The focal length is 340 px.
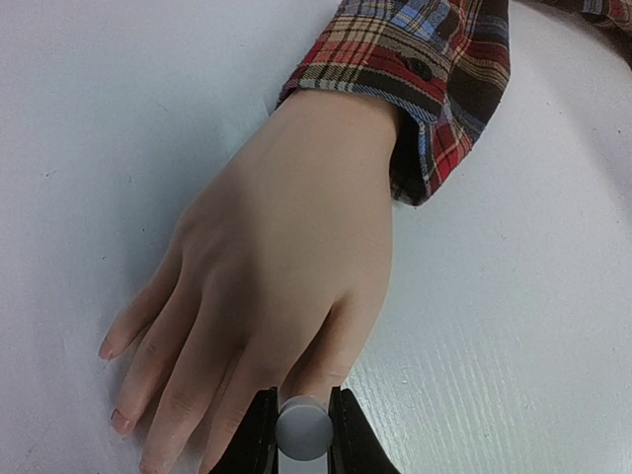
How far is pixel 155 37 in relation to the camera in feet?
0.608

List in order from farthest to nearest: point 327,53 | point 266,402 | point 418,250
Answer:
point 418,250
point 327,53
point 266,402

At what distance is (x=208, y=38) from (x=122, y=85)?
0.204ft

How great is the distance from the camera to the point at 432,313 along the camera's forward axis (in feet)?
0.473

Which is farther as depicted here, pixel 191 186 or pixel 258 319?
pixel 191 186

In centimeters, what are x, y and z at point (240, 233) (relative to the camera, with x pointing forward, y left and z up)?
(11.4, 2.3, -0.1)

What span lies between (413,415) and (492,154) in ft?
0.484

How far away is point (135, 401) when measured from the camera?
11.2 cm

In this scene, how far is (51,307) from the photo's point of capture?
13.2 cm

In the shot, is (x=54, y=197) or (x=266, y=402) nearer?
(x=266, y=402)

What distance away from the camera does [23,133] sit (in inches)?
6.27

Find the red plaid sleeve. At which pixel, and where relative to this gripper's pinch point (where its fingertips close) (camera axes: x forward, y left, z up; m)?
(424, 60), offset (0.034, -0.051, 0.126)

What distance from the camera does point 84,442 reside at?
0.373ft

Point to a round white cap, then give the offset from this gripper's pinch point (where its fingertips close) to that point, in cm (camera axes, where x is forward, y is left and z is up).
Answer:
(303, 432), offset (-2.5, 0.1, 0.5)

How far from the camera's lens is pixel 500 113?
184 mm

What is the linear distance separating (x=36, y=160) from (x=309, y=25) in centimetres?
19.4

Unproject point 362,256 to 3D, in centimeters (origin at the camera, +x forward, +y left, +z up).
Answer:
(12.1, -2.0, -0.9)

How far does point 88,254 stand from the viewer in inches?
5.56

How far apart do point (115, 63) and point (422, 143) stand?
195 mm
